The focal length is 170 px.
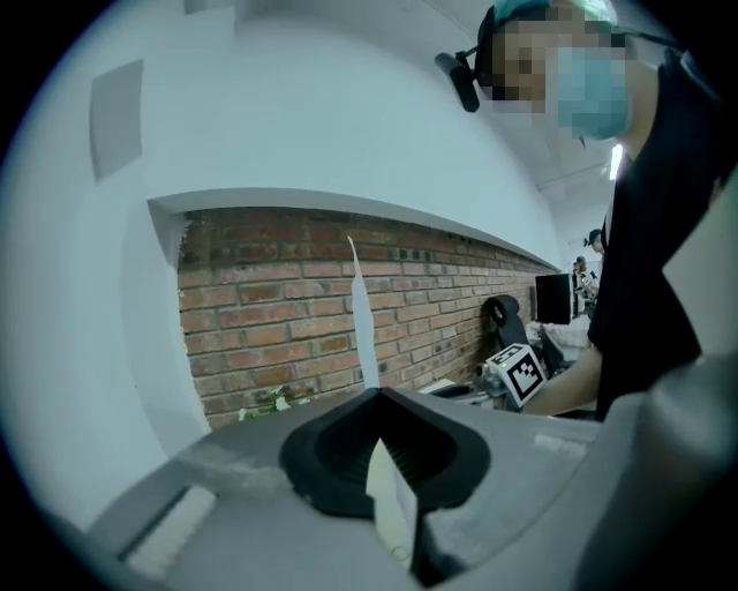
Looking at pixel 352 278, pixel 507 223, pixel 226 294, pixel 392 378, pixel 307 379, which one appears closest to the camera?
pixel 226 294

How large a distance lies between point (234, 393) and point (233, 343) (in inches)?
5.55

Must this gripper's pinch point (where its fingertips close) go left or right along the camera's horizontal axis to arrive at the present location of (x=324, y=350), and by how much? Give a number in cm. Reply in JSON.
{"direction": "left", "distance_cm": 15.5}

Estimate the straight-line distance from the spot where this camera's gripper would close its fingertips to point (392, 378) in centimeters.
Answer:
55.7

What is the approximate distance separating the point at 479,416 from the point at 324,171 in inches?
19.86

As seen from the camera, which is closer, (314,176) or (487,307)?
(314,176)

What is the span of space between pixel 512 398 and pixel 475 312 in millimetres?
791

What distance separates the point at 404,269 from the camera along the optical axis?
655 millimetres

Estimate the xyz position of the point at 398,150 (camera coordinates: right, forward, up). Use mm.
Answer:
(82, 478, 501)

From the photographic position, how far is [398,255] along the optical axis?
0.64 meters

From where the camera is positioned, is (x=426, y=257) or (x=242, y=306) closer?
(x=242, y=306)

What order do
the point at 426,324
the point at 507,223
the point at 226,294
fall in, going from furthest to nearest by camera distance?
the point at 507,223
the point at 426,324
the point at 226,294

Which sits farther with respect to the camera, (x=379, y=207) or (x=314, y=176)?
(x=379, y=207)

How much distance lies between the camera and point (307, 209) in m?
0.48

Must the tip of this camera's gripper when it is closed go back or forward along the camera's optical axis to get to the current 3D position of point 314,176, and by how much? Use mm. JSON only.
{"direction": "forward", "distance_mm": 243}

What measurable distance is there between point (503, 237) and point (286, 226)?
1.07 meters

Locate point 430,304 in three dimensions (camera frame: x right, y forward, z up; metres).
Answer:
(0.240, 0.715, -0.019)

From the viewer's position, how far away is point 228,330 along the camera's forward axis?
37.8 centimetres

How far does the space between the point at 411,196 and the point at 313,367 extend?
1.978 feet

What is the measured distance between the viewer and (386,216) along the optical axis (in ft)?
1.80

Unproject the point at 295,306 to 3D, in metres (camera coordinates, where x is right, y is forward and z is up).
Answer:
(-0.221, 0.469, -0.019)

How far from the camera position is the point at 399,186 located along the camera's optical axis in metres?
0.47

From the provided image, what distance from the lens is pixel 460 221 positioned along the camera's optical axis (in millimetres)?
619

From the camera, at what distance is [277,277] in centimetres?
44.6

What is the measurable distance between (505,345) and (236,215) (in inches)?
44.92

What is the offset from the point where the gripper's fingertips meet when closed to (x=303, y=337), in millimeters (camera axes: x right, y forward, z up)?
(-210, 368, -56)

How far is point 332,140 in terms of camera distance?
37.1cm
